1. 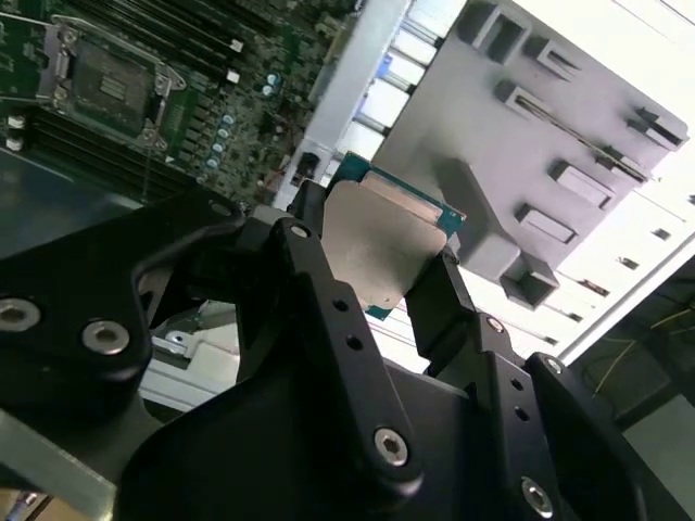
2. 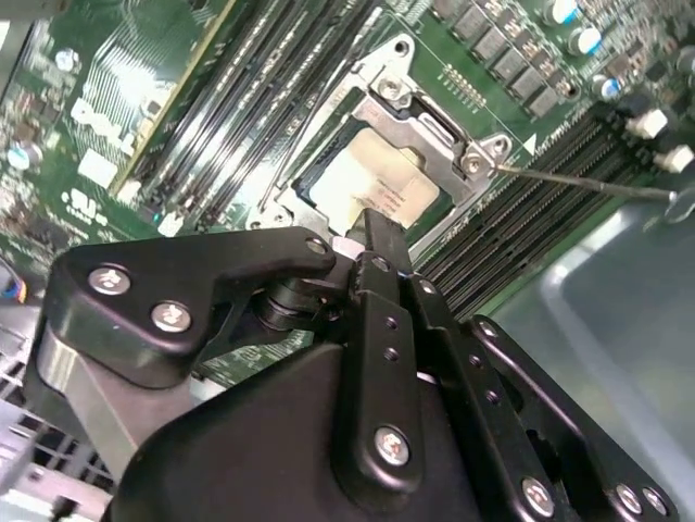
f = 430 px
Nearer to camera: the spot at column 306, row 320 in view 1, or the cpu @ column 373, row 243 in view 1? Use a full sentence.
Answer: Of the spot at column 306, row 320 in view 1 and the cpu @ column 373, row 243 in view 1, the camera is closer to the spot at column 306, row 320 in view 1.
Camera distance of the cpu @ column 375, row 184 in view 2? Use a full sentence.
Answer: Seen from the camera, the cpu @ column 375, row 184 in view 2 lies at a depth of 0.178 m.
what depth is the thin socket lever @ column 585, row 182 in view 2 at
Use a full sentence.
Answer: From the lens, the thin socket lever @ column 585, row 182 in view 2 is about 0.137 m away.
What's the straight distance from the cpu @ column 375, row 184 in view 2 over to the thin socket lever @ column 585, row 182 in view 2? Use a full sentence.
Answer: The cpu @ column 375, row 184 in view 2 and the thin socket lever @ column 585, row 182 in view 2 sit about 0.077 m from each other.
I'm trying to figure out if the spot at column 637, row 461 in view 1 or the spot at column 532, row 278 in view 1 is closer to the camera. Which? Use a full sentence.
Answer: Comparing how far the spot at column 637, row 461 in view 1 and the spot at column 532, row 278 in view 1 are from the camera, the nearer is the spot at column 637, row 461 in view 1.
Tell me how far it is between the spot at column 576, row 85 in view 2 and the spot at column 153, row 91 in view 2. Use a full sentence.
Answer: The spot at column 153, row 91 in view 2 lies at a distance from the spot at column 576, row 85 in view 2 of about 0.165 m.
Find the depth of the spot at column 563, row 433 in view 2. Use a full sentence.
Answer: The distance between the lens and the spot at column 563, row 433 in view 2 is 0.095 m.
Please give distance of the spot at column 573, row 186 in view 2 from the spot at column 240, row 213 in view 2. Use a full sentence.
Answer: As the crow flies, the spot at column 573, row 186 in view 2 to the spot at column 240, row 213 in view 2 is 0.146 m.
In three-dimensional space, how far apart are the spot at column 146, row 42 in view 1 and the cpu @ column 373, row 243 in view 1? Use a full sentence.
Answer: From the spot at column 146, row 42 in view 1 to the cpu @ column 373, row 243 in view 1 it is 0.289 m.
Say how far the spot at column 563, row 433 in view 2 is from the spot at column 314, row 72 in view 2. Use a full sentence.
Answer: The spot at column 563, row 433 in view 2 and the spot at column 314, row 72 in view 2 are 0.142 m apart.
